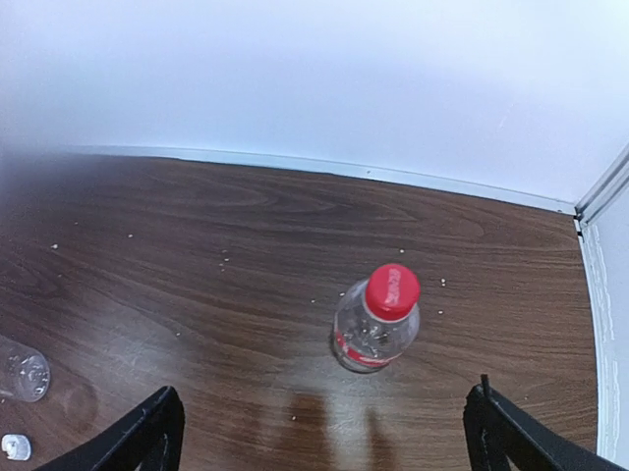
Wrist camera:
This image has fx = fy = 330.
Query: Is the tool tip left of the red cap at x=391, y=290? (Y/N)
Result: Y
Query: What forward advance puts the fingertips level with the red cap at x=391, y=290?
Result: 9.0 cm
